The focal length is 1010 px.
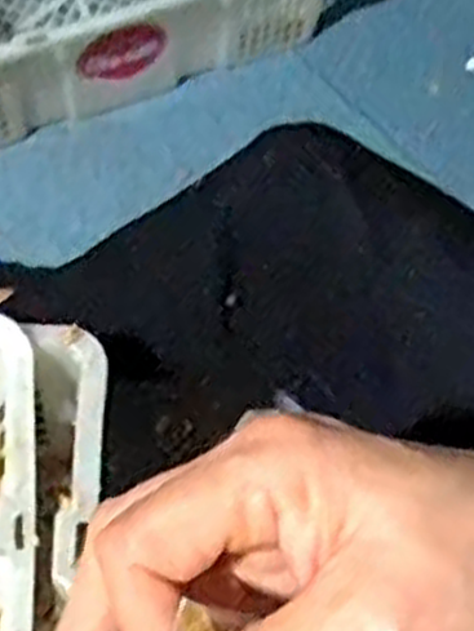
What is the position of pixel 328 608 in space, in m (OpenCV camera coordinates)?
(0.019, 0.062, 0.223)

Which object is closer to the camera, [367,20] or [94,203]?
[94,203]

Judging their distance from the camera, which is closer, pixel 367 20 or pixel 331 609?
pixel 331 609

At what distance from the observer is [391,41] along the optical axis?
1058 millimetres

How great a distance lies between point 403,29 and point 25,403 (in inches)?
27.91

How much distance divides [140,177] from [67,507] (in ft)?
1.557

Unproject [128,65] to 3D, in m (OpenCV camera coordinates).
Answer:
(-0.100, -0.232, 0.920)

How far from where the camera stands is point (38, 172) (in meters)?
0.945

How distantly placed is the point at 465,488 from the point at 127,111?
785 mm

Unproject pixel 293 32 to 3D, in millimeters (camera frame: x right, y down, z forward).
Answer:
(57, -282, 995)

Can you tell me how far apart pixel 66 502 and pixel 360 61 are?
672 mm

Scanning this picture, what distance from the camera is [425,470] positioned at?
0.240 meters

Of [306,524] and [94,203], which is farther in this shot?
[94,203]

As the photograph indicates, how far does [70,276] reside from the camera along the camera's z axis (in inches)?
26.83

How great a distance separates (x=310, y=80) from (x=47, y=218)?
305 mm

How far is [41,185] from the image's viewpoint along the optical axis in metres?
0.941

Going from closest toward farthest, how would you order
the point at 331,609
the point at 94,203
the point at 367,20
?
the point at 331,609 < the point at 94,203 < the point at 367,20

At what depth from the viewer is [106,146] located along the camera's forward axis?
95.1 cm

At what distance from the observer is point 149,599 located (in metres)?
0.236

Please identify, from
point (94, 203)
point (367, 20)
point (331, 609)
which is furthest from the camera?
point (367, 20)

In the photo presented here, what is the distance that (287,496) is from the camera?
234 mm

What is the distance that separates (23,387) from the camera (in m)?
0.523

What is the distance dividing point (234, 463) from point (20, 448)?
294mm
